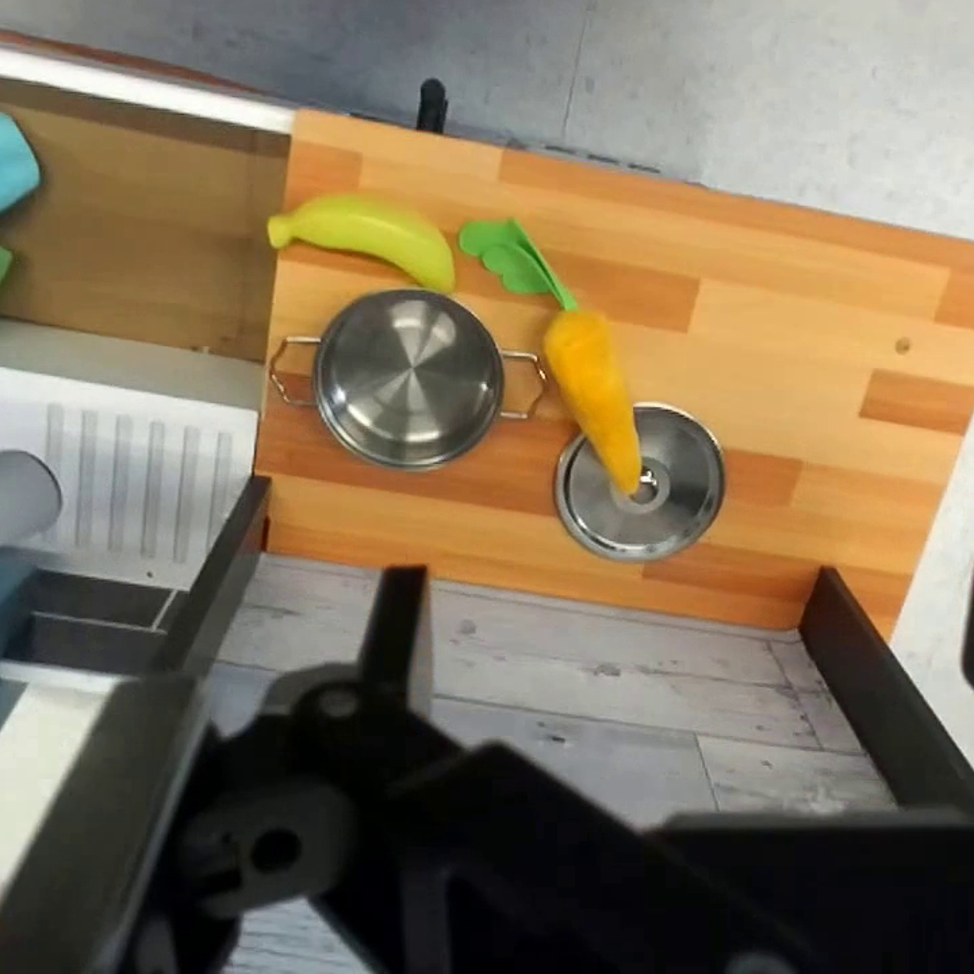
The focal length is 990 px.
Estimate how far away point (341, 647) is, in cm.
51.6
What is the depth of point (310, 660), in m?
0.50
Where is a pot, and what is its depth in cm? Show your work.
Pixel: (410, 379)
Opposite edges: (354, 454), (459, 301)
Apparent span = sqrt((459 - 354)**2 + (454 - 301)**2) = 186 px
Real span ~ 10.1 cm
Depth = focal length * real span / apparent span = 990 * 10.1 / 186 = 53.8 cm
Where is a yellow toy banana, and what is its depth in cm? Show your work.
Pixel: (374, 236)
Opposite edges: (285, 213), (454, 257)
Apparent span = sqrt((454 - 285)**2 + (257 - 213)**2) = 175 px
Real span ~ 9.0 cm
Depth = focal length * real span / apparent span = 990 * 9.0 / 175 = 50.9 cm
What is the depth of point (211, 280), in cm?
64.2
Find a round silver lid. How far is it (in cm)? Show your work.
Pixel: (678, 475)
Opposite edges: (564, 526), (718, 449)
Apparent span = sqrt((718 - 564)**2 + (526 - 449)**2) = 172 px
Real span ~ 10.2 cm
Depth = focal length * real span / apparent span = 990 * 10.2 / 172 = 58.7 cm
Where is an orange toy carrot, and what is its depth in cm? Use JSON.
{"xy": [594, 386], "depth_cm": 53.0}
